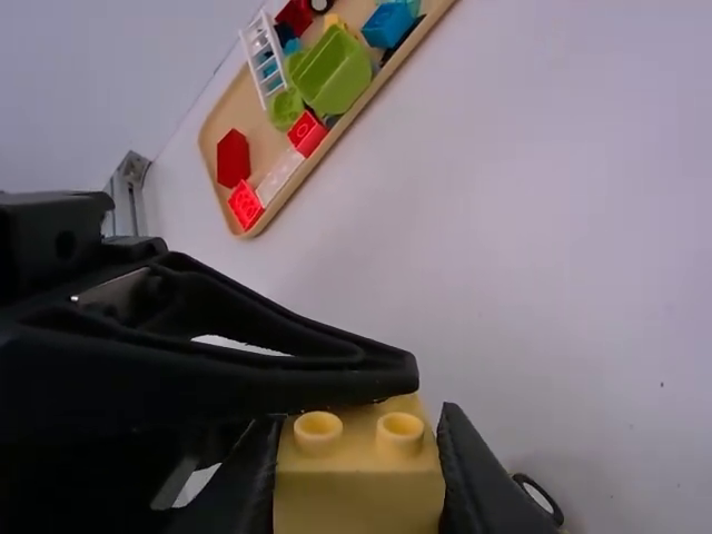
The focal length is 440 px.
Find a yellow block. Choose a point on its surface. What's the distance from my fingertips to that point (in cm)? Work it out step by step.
Where the fingertips would meet: pixel (360, 432), depth ≈ 9.5 cm
Yellow block: pixel (358, 496), depth ≈ 7.8 cm
Forward = object depth - fingertip depth = 7.8 - 9.5 = -1.7 cm
Right of the fingertips ≈ 0.0 cm
Down from the fingertips ≈ 0.5 cm
Total distance = sqrt(forward^2 + right^2 + down^2) = sqrt((-1.7)^2 + 0.0^2 + 0.5^2) = 1.8 cm
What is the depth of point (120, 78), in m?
0.620
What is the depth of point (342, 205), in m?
0.367
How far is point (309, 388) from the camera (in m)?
0.085
